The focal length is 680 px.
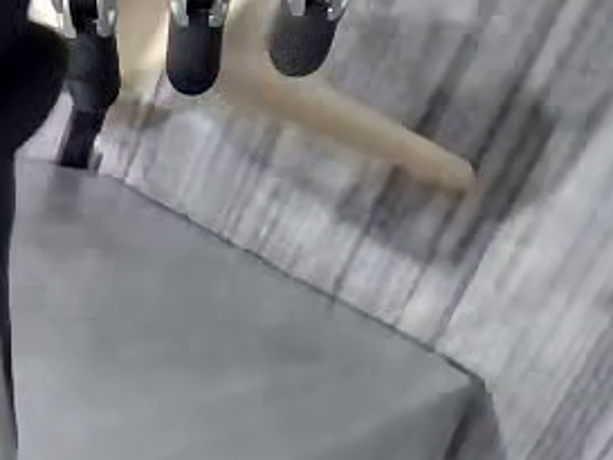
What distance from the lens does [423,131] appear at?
2.126 ft

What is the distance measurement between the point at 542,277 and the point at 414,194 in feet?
0.409

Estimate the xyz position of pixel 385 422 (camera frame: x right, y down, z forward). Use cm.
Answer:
(5.2, 13.5, 51.2)

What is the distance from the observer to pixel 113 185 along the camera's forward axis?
0.760m

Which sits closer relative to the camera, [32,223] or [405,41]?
[32,223]

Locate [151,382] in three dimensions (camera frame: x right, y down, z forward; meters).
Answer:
(-0.094, 0.093, 0.411)

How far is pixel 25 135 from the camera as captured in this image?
0.204 ft

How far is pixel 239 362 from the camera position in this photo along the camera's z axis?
1.586 feet

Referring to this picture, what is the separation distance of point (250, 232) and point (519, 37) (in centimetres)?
32.5

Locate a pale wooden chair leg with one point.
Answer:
[360, 113]

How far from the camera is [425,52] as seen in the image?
642 mm

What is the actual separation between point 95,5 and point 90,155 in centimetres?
76.0

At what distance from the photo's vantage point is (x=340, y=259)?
2.289 ft

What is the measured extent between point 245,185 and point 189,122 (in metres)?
0.110

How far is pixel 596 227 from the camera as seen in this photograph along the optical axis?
0.590 metres

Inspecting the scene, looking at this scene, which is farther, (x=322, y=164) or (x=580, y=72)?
(x=322, y=164)

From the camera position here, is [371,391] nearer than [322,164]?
Yes

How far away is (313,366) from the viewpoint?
1.721ft
